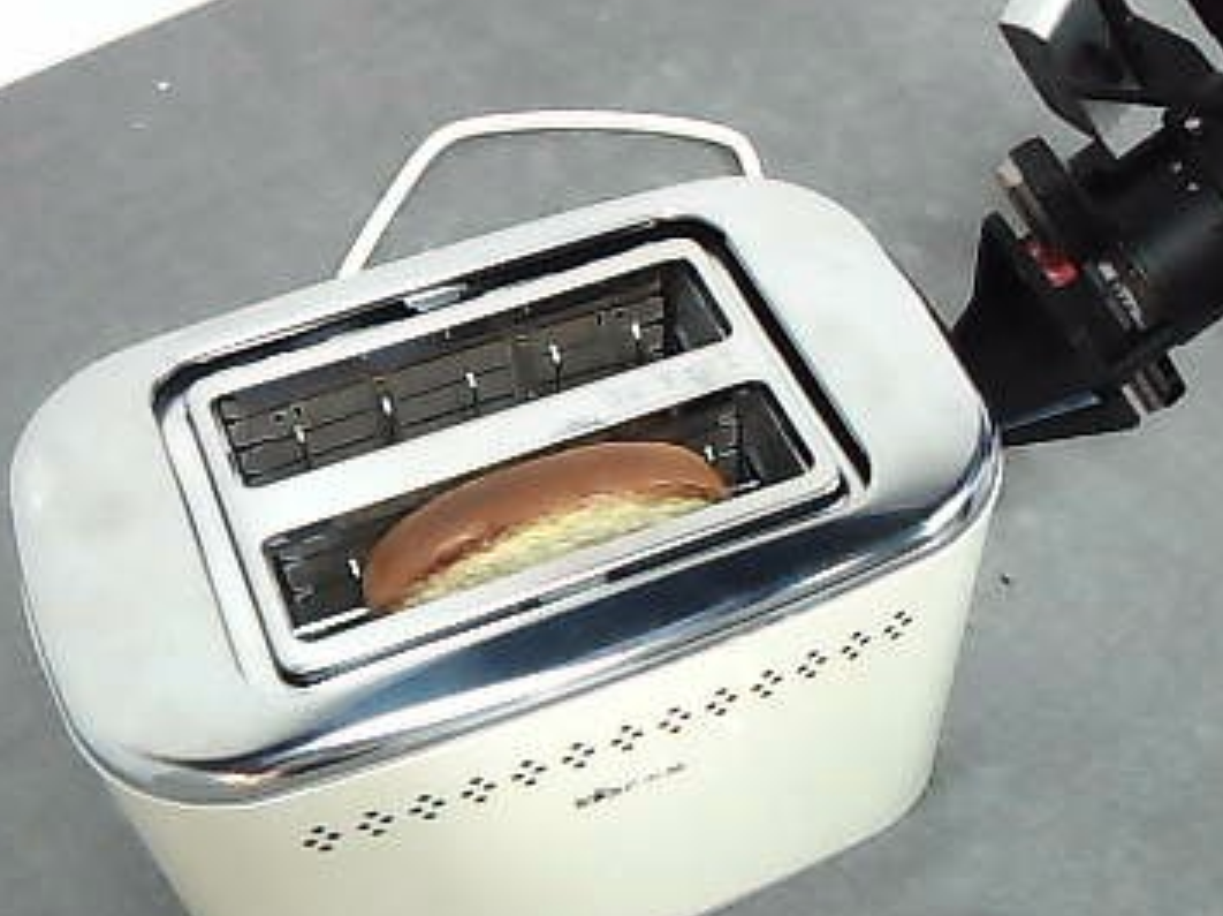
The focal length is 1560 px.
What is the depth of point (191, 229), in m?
0.713
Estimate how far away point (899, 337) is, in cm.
41.9
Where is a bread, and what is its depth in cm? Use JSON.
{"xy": [523, 513], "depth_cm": 39.2}
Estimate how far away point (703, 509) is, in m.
0.389
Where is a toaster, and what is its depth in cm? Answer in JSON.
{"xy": [423, 807], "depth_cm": 37.8}
